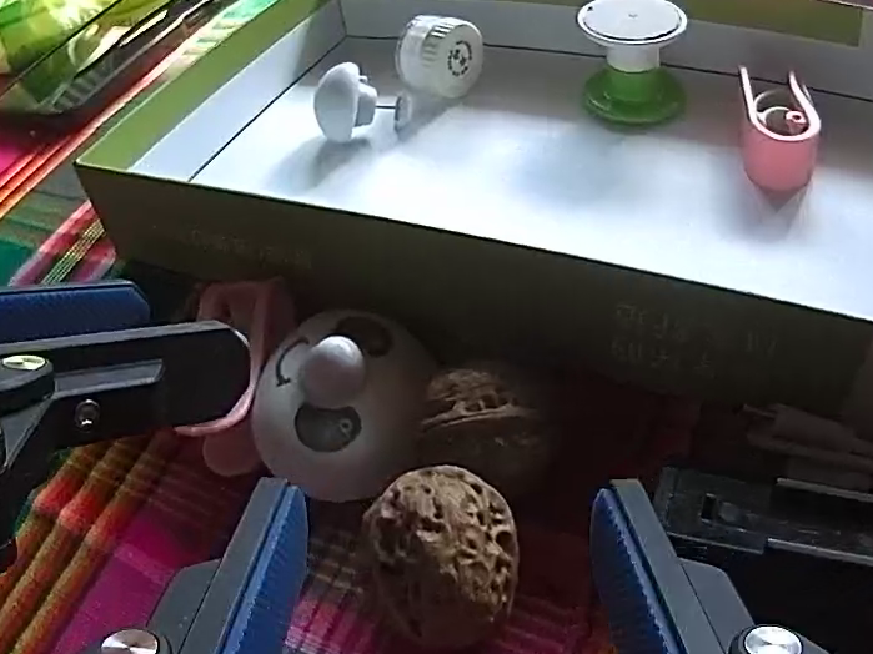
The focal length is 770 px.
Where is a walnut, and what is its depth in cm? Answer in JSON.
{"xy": [436, 536], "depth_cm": 11.9}
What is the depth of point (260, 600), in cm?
9.0
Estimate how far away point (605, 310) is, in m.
0.148
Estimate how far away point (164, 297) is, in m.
0.209
